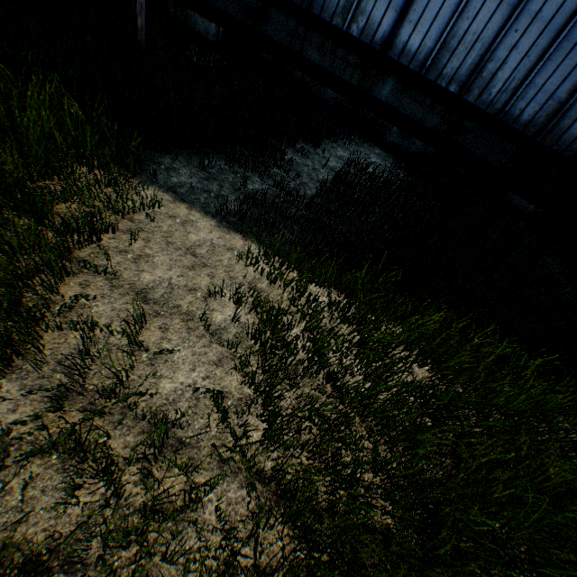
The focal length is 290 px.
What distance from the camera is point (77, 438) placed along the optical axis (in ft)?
7.04

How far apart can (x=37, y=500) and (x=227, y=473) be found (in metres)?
1.37

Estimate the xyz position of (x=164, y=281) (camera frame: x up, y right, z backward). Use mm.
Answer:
(85, -1553, -3615)

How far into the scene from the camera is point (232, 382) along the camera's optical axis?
123 inches

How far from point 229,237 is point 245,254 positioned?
41cm

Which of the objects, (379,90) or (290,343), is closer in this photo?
(290,343)

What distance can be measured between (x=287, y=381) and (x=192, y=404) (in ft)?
3.49

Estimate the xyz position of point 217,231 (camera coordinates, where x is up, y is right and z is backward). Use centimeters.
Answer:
(90, -112, -455)

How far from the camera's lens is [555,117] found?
9.03 metres

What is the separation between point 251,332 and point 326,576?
2186 mm

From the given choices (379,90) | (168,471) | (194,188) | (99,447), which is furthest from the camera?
(379,90)

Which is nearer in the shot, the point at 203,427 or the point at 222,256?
the point at 203,427

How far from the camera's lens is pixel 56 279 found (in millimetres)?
3021

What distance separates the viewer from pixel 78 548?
1930 millimetres

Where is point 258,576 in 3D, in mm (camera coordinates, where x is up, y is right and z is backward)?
(-2034, -213, -2037)

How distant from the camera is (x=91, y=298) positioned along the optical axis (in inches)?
124

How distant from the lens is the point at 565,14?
809 centimetres

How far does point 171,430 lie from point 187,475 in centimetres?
46

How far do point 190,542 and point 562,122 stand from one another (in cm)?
1373

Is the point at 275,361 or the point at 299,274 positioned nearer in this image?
the point at 275,361

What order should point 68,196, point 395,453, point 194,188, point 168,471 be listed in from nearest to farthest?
point 168,471
point 395,453
point 68,196
point 194,188

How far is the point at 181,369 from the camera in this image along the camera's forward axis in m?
3.02

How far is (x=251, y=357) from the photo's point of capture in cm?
339
